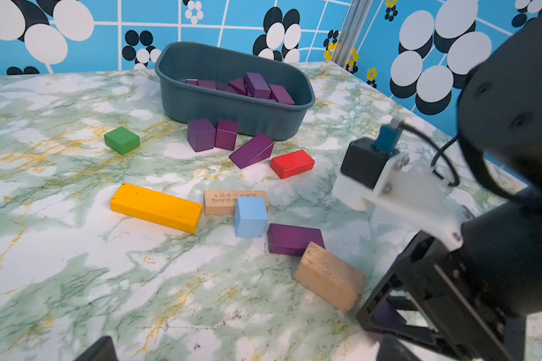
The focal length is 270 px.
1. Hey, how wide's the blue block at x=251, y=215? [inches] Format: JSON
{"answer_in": 1.5}
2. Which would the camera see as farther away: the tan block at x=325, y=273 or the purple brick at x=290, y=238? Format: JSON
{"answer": "purple brick"}
